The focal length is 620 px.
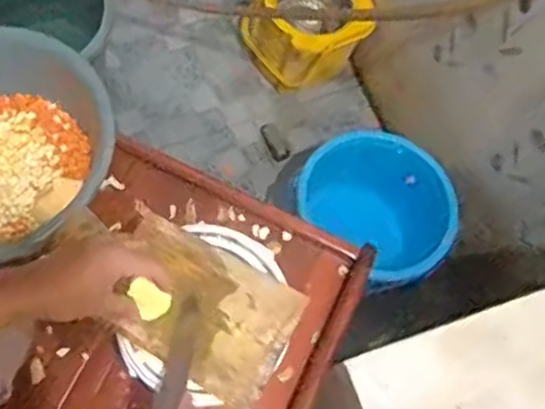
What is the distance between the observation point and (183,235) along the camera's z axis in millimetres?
635

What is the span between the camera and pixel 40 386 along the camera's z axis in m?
0.753

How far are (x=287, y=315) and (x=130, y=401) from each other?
275mm

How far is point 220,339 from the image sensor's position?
0.612 m

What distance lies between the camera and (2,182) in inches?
30.31

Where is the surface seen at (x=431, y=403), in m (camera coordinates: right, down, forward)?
(0.174, 0.227, 0.759)

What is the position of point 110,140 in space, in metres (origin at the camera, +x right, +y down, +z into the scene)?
(-0.206, -0.080, 0.745)

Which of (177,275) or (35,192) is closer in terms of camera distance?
(177,275)

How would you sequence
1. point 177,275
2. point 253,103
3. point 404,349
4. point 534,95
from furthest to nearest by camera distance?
point 253,103 → point 534,95 → point 404,349 → point 177,275

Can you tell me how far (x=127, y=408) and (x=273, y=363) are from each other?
0.850ft

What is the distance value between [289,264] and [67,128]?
36.5cm

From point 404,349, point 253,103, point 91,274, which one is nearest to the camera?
point 91,274

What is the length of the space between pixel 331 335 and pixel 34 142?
0.475m

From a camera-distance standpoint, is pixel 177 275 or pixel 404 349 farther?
pixel 404 349

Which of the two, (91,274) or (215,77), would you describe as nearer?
(91,274)

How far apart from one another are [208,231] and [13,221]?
291 mm

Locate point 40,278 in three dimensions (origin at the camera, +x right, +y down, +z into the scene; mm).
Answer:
(-216, 69, 543)

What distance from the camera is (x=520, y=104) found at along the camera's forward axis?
109.6cm

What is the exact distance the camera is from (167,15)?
1.692m

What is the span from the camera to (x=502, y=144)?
1181mm

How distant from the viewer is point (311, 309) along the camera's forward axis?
0.852 m

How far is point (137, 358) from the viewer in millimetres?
604

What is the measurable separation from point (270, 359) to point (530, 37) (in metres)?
0.711
